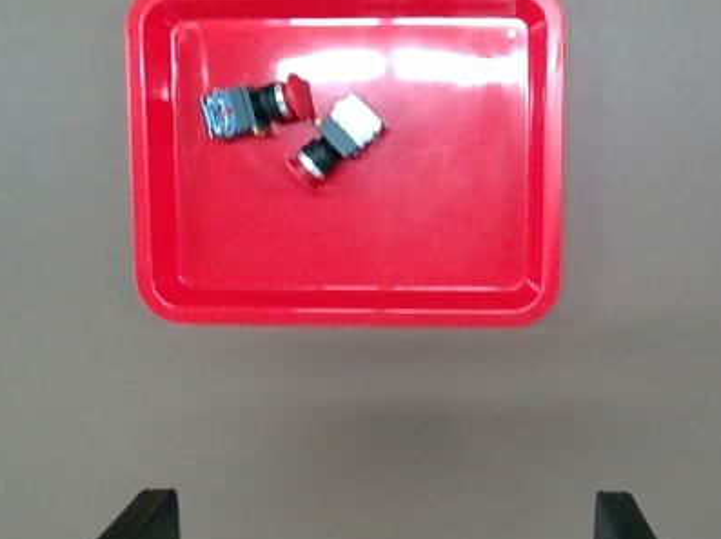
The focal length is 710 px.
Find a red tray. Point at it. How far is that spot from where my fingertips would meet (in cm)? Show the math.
Where the fingertips would meet: pixel (390, 506), depth ≈ 16.4 cm
Red tray: pixel (431, 231), depth ≈ 56.6 cm
Ahead = object depth - fingertip depth = 56.6 - 16.4 = 40.2 cm
Right of the fingertips ≈ 0.8 cm
Down from the fingertips ≈ -6.9 cm
Distance = √(ahead² + right² + down²) = √(40.2² + 0.8² + (-6.9)²) = 40.8 cm
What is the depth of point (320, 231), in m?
0.569
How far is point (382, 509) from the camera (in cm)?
59.2
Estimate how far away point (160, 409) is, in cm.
59.0
